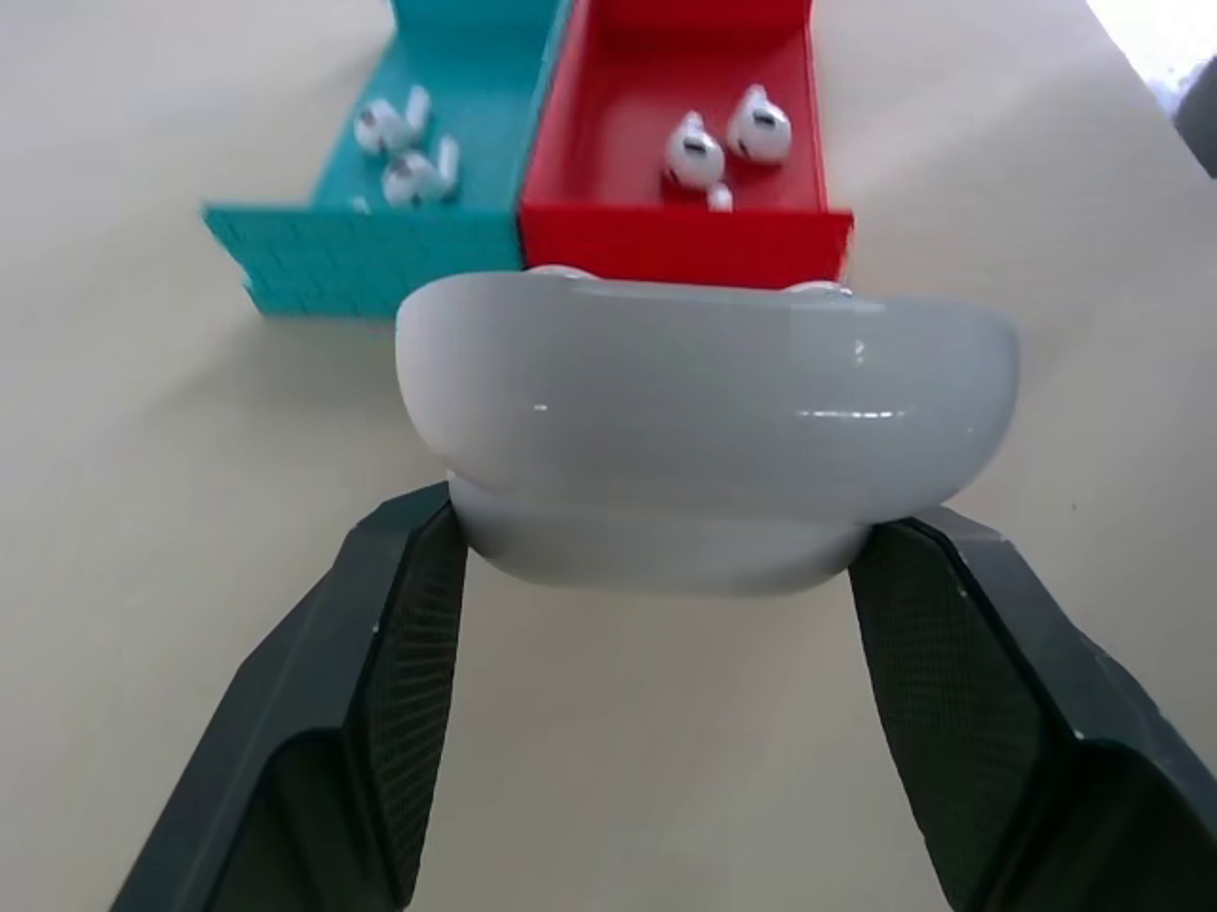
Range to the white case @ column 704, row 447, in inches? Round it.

I'd say 3 in.

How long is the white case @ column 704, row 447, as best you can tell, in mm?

It comes to about 58 mm.

